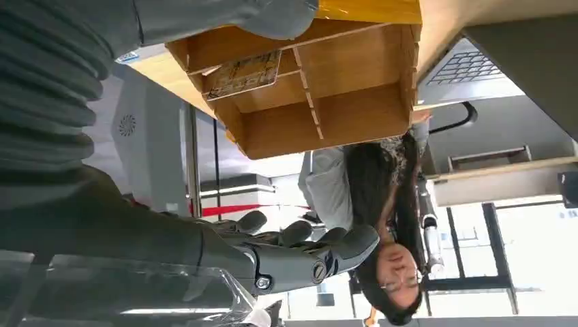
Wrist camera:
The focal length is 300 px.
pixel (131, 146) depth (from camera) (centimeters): 119
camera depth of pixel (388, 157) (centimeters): 88
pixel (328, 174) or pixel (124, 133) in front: pixel (328, 174)
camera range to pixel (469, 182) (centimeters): 239
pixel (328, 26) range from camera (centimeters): 23
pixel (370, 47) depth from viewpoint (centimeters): 29
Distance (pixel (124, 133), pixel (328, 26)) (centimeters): 122
